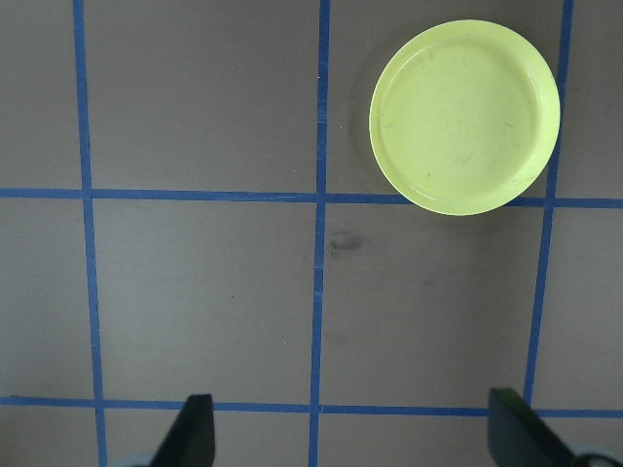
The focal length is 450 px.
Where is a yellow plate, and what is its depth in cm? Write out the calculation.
Pixel: (465, 106)
Opposite edges: (464, 20), (464, 214)
Size in pixels = 214 - 20 = 194 px
Physical size ≈ 18.5 cm
Depth = focal length * physical size / size in pixels = 450 * 18.5 / 194 = 42.9 cm
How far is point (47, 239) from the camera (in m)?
0.480
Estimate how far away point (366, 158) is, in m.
0.462
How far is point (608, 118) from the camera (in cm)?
45.4
